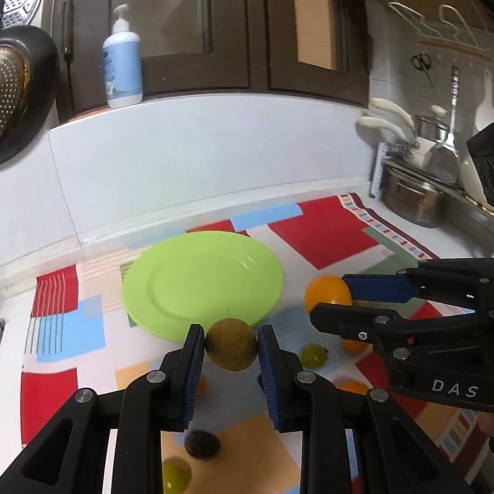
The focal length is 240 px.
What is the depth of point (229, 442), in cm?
17.4
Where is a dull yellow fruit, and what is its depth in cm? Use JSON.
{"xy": [230, 341], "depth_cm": 11.4}
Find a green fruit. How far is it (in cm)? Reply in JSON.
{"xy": [313, 356], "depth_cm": 21.9}
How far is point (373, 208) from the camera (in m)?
0.530
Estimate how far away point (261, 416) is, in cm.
19.4
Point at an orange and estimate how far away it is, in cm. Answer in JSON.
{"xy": [325, 289], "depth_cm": 14.4}
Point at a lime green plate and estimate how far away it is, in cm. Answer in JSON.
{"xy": [203, 278], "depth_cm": 34.0}
